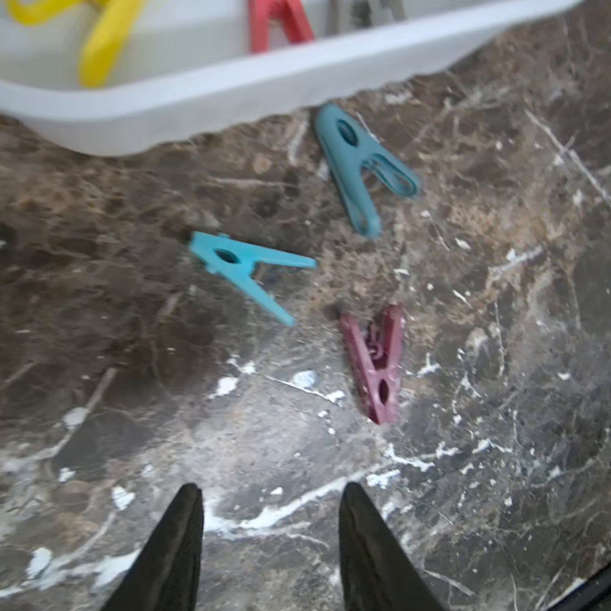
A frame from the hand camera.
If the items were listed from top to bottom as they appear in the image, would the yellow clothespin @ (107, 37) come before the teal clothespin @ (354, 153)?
yes
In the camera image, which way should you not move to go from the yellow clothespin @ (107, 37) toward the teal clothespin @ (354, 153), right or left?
left
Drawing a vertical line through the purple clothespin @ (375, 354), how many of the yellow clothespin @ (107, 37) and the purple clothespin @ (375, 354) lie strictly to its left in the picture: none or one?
one
